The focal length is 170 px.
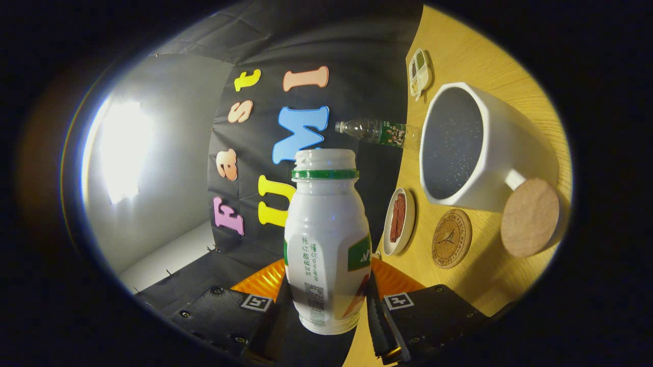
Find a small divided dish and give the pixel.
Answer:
(419,72)

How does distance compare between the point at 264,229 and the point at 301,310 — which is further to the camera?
the point at 264,229

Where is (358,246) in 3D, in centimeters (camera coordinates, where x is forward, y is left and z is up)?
(8.3, -1.4, -3.4)

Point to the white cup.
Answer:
(479, 148)

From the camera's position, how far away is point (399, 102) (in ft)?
2.145

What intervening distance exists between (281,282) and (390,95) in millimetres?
884

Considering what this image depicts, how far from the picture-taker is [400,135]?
0.290 meters

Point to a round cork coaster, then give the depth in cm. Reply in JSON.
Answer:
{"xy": [452, 238], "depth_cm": 13.6}

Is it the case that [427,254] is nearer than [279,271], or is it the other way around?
[279,271]

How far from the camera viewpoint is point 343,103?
72.3cm

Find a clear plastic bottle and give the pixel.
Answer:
(377, 131)

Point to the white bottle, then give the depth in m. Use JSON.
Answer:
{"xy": [327, 240], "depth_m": 0.077}

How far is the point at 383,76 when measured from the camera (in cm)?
63.9

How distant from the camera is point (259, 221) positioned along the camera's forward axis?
0.904m

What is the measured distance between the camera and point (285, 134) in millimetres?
816

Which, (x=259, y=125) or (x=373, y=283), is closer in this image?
(x=373, y=283)

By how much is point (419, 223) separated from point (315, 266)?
243 mm

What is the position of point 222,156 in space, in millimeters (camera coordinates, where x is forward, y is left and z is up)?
(954, 755, 268)

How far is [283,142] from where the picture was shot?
823mm

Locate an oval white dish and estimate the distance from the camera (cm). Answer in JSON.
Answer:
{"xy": [399, 220], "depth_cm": 33.0}

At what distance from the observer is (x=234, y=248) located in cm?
98.8

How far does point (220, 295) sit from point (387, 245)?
0.367 meters

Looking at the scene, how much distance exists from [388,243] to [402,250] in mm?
61
